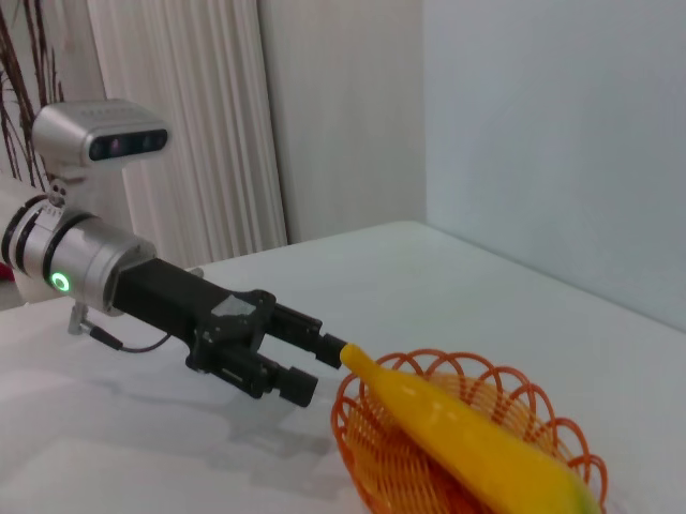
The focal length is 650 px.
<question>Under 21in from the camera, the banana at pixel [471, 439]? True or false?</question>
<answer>true</answer>
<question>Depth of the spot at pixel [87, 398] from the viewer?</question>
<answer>approx. 20.1in</answer>
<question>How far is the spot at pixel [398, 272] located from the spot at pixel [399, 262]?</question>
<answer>approx. 1.2in</answer>
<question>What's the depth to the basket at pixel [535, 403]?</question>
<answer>approx. 17.7in</answer>
